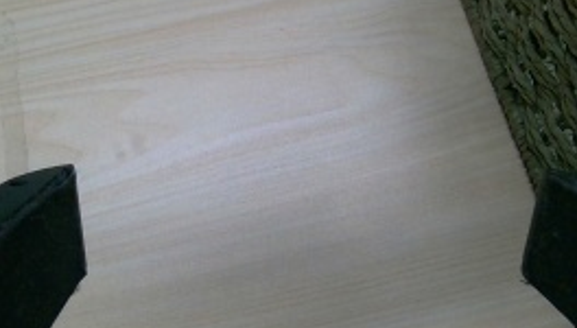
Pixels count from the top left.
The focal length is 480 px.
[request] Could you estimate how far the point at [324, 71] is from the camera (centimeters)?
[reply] 20.9 cm.
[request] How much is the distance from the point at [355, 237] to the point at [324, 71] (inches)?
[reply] 2.9 in.
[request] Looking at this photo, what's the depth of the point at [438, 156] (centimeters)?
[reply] 19.5 cm.
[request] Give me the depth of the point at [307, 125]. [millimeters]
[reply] 200 mm.
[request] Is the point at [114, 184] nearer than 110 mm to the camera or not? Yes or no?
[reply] No.
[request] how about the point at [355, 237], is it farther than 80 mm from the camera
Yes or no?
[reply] Yes.
